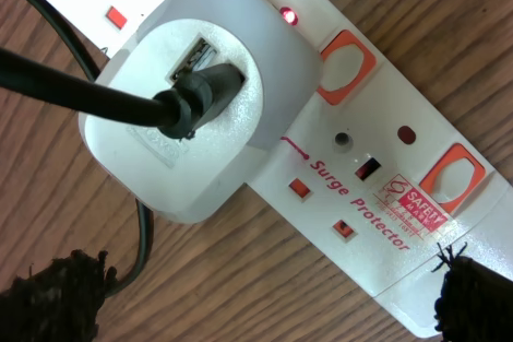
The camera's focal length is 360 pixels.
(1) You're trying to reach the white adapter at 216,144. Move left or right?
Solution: left
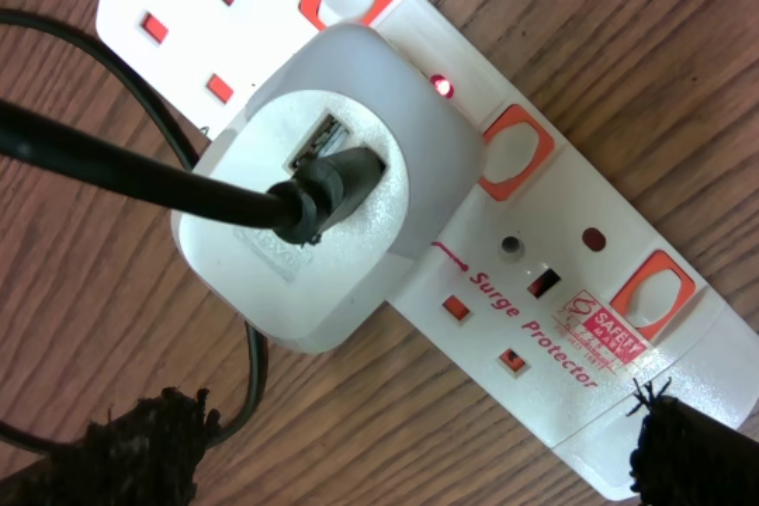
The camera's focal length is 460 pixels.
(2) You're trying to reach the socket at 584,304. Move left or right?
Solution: right
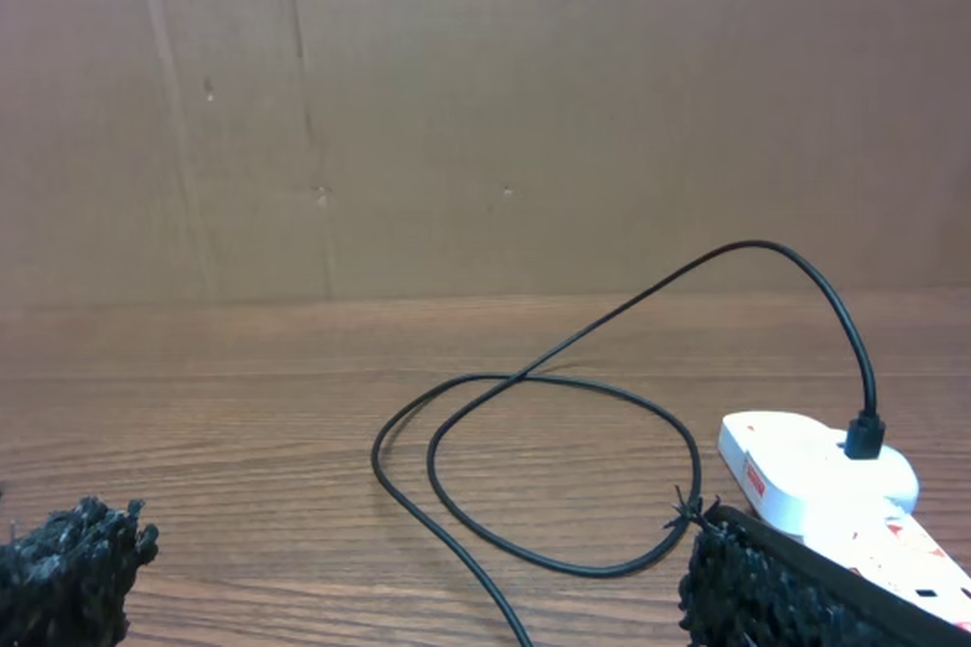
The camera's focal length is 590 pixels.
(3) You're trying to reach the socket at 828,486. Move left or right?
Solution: right
